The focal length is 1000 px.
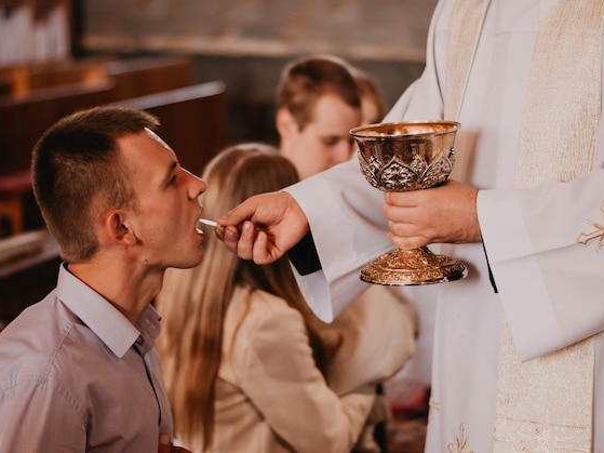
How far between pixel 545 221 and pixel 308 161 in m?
2.06

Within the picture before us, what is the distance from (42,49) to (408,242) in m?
13.5

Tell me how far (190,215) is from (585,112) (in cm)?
90

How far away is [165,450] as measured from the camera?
2.19m

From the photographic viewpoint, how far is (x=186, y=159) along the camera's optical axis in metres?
8.83

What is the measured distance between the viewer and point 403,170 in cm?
203

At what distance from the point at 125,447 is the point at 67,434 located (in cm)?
21

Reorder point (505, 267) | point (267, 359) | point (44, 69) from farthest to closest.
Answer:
point (44, 69) → point (267, 359) → point (505, 267)

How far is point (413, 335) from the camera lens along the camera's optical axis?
3730 millimetres

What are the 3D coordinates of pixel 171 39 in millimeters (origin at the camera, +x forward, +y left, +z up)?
(14337, 1875, 2681)

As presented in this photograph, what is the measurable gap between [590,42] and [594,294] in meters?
0.57

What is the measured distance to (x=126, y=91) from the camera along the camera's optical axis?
1081cm

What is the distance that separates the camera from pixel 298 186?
2432mm

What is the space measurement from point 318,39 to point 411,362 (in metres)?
9.71

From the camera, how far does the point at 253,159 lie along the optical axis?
122 inches

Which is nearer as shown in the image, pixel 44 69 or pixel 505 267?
pixel 505 267

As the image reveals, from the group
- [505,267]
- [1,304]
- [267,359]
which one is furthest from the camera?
[1,304]

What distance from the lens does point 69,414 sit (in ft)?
6.26

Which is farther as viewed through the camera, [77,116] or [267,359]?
[267,359]

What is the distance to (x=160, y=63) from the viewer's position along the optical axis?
1220 centimetres

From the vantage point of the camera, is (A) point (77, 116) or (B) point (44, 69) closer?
(A) point (77, 116)

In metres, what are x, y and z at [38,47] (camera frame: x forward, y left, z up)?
(14.70, 3.88, 2.64)

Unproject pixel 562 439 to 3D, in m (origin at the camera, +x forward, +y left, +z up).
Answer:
(2.24, -0.58, -0.48)
